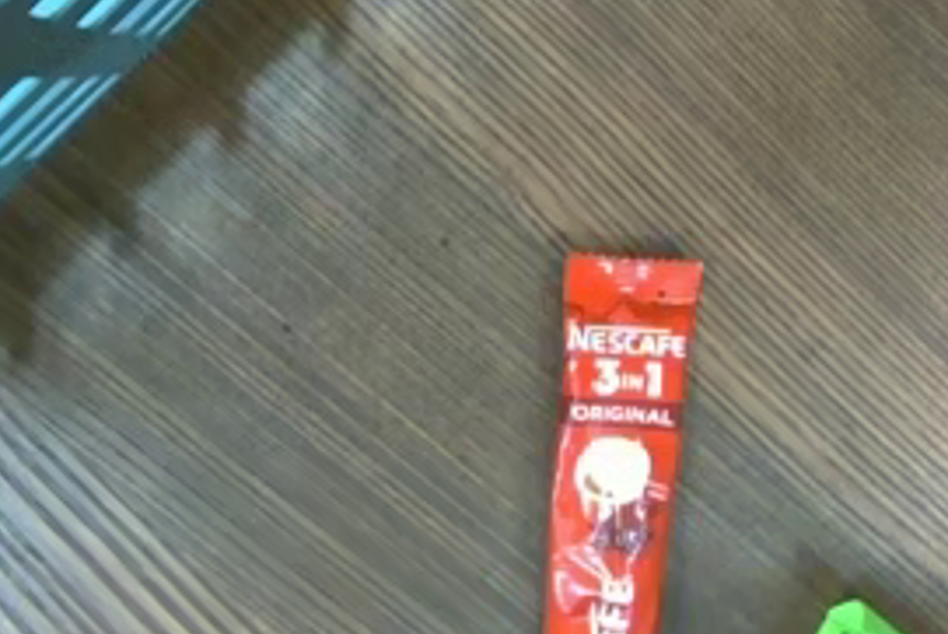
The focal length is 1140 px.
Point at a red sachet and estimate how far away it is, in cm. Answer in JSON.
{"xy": [631, 295], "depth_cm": 28.5}
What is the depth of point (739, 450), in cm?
29.4
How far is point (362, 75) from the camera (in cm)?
28.9
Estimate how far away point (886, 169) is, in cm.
29.5
